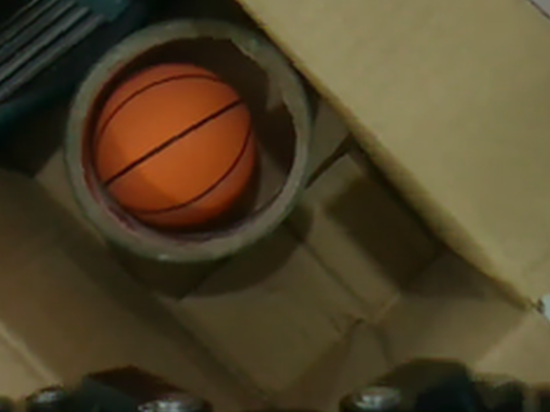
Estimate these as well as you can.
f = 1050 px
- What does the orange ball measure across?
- About 56 mm.
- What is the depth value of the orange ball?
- About 364 mm.
